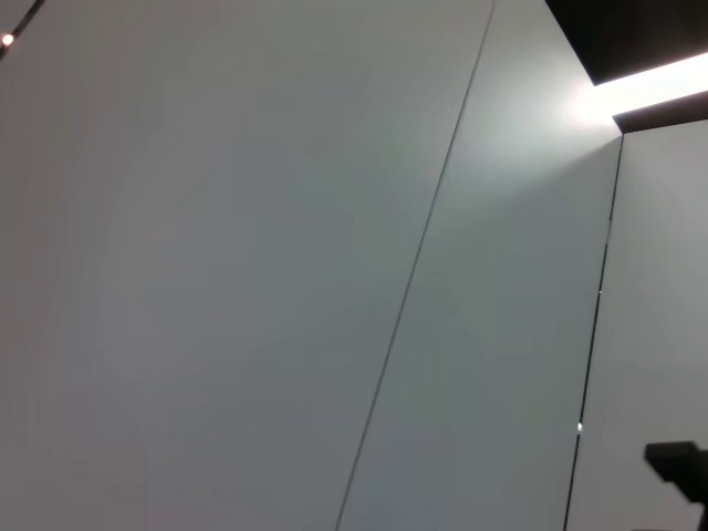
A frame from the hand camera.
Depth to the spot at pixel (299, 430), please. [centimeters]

~52 cm.

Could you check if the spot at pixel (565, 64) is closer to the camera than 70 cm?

No.

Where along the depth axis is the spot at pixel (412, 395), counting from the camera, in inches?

~25 in.

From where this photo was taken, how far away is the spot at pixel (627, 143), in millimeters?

~1186 mm.

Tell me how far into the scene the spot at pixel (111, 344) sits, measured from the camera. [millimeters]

~415 mm.

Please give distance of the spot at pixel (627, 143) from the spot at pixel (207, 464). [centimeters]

~100 cm.

